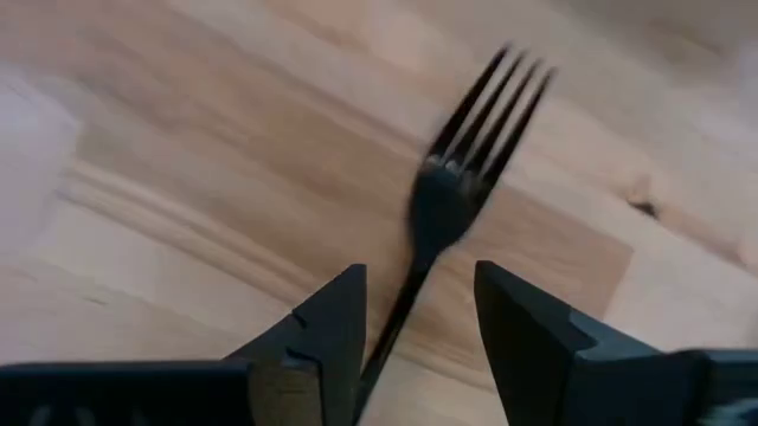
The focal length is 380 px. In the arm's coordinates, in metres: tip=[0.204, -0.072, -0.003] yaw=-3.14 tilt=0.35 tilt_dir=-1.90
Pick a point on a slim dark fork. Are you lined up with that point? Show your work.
Slim dark fork: pixel (464, 163)
Spot straight below the gripper: (416, 272)
Gap right in the picture ~ 0.015 m
Gap up in the picture ~ 0.034 m
Picture right, in the arm's axes = (cos(yaw), sin(yaw)) = (cos(-3.14), sin(-3.14)) = (-1.000, -0.002)
Picture up, in the arm's axes = (-sin(yaw), cos(yaw)) = (0.002, -1.000)
Move = gap right * picture right + gap up * picture up = 0.015 * (-1.000, -0.002) + 0.034 * (0.002, -1.000) = (-0.015, -0.034) m
New position = tip + move = (0.204, -0.072) + (-0.015, -0.034) = (0.189, -0.106) m
Length of the move = sqrt((-0.015)**2 + (-0.034)**2) = 0.037 m
Lined up (within 0.02 m)? 0.037 >= 0.02, so no
